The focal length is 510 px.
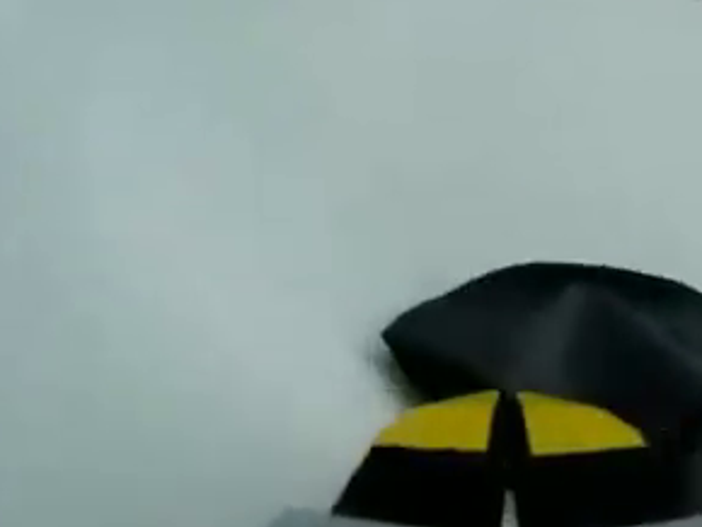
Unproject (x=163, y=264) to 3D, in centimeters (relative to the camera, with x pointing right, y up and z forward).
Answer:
(-6.6, -0.2, 17.1)

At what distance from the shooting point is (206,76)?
0.777ft

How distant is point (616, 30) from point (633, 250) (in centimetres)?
32.7

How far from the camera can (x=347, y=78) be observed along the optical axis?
0.854ft

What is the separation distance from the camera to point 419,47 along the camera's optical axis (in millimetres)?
298

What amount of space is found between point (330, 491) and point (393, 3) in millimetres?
316

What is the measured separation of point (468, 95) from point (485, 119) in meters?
0.023

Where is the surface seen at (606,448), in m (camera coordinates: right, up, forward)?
(0.044, -0.036, 0.082)

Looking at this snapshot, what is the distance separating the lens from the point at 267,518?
12.9 cm

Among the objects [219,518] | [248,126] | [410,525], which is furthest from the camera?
[248,126]

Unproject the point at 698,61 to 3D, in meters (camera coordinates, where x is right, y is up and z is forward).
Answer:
(0.378, 0.223, 0.439)

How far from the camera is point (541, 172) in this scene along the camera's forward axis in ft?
0.800

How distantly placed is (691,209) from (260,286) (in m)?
0.247

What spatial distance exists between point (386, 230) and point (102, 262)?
110 mm

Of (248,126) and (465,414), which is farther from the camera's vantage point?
(248,126)

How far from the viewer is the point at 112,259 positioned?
6.61 inches

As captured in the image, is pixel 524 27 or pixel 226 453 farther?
pixel 524 27

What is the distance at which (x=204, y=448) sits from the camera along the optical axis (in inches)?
5.43

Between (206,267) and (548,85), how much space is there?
251 millimetres

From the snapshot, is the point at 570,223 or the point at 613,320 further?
the point at 570,223

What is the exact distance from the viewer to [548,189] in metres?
0.236

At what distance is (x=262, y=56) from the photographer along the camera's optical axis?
25.7 cm

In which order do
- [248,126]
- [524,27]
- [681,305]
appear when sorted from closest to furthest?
1. [681,305]
2. [248,126]
3. [524,27]
